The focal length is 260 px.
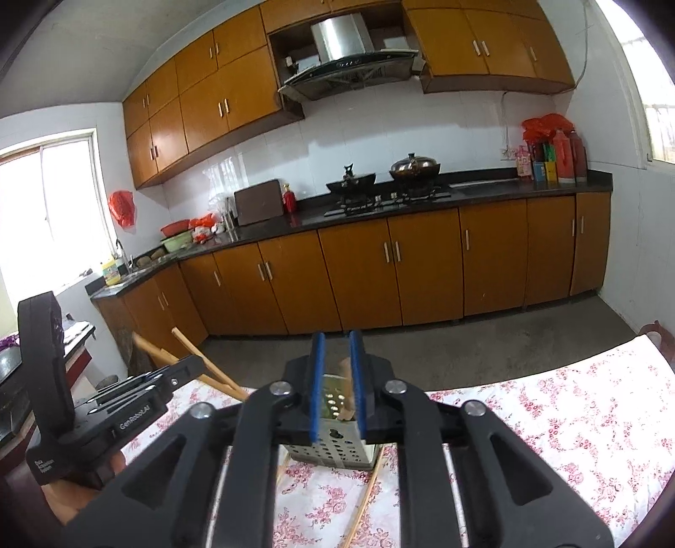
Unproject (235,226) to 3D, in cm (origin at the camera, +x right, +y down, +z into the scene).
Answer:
(-83.3, -40.7, 200.9)

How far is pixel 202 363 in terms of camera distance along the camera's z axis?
19.1cm

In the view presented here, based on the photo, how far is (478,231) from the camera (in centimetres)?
118.0

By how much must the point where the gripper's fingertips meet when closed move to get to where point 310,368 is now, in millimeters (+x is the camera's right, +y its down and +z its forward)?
(-11, -1, -36)

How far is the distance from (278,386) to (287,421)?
13 mm

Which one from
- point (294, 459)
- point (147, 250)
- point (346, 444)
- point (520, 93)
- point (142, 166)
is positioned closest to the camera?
point (346, 444)

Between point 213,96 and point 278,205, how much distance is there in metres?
0.981

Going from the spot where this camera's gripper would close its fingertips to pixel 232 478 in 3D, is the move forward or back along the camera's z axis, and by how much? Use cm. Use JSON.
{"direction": "back", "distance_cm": 8.7}

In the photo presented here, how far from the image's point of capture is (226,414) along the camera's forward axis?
7.0 cm

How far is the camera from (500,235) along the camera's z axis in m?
1.153

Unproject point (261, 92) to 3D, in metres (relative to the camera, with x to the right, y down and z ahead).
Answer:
(-0.460, -1.128, 1.264)

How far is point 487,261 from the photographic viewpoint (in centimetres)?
123.1

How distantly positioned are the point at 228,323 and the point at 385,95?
6.544 ft

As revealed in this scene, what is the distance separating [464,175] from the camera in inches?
60.98

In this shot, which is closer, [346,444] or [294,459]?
[346,444]

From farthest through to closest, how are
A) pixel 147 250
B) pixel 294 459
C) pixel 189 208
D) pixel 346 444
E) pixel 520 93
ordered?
pixel 189 208 > pixel 147 250 > pixel 520 93 > pixel 294 459 > pixel 346 444

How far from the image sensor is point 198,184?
6.593 ft

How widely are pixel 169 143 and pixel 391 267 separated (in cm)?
186.9

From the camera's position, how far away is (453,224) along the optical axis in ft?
3.935

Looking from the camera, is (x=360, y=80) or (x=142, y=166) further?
(x=142, y=166)

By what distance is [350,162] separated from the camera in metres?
1.695

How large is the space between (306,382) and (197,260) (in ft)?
5.901

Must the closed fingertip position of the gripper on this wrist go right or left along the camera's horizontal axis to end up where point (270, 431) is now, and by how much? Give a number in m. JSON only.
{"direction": "left", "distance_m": 0.019}

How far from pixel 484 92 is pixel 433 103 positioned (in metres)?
0.412

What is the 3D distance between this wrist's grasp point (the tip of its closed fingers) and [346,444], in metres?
0.200

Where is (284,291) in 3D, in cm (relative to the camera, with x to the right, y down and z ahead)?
(-31.8, 9.6, 155.9)

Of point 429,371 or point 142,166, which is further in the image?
point 142,166
